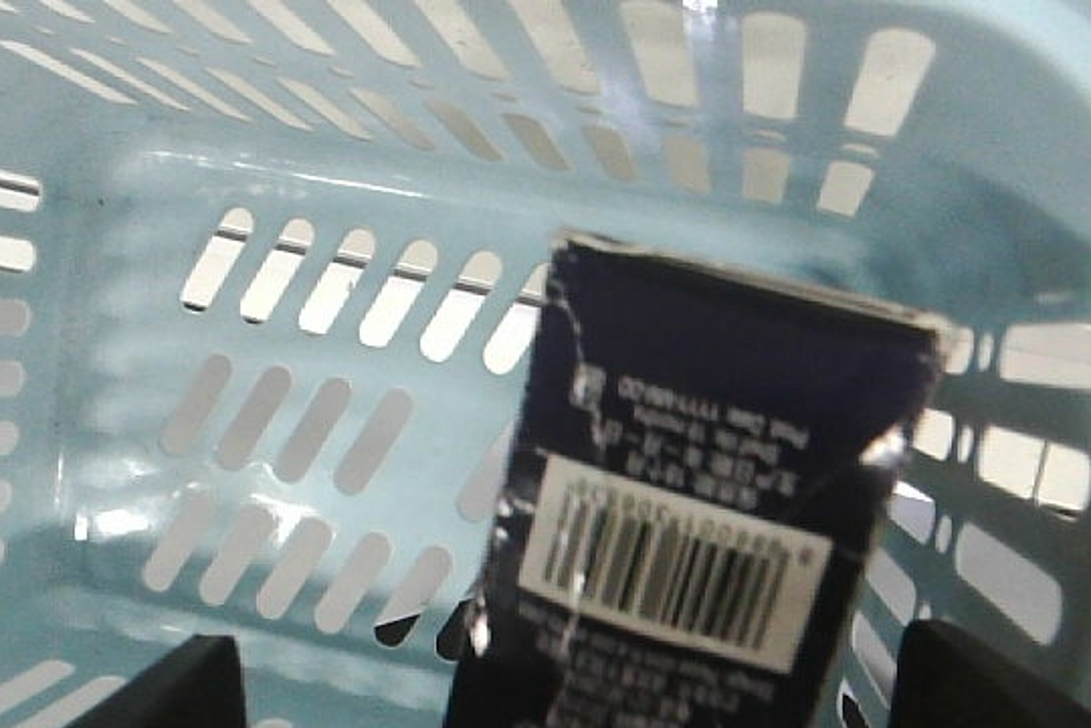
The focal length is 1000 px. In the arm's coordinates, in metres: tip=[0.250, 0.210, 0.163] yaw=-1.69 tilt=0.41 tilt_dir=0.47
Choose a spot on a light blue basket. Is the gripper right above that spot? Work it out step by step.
Light blue basket: at (170, 445)
Going straight down, the gripper lands at: (685, 552)
Error right in the image: about -0.150 m
Error up in the image: about 0.025 m
Image right, in the arm's axes = (cos(yaw), sin(yaw)) = (cos(-1.69), sin(-1.69)) = (-0.119, -0.993)
Image up, in the arm's axes = (-sin(yaw), cos(yaw)) = (0.993, -0.119)
Move = error right * image right + error up * image up = -0.150 * (-0.119, -0.993) + 0.025 * (0.993, -0.119) = (0.043, 0.146) m
New position = tip + move = (0.250, 0.210) + (0.043, 0.146) = (0.293, 0.356) m
Distance to move = sqrt(0.043^2 + 0.146^2) = 0.152 m
Lined up (within 0.02 m)? 0.152 >= 0.02, so no
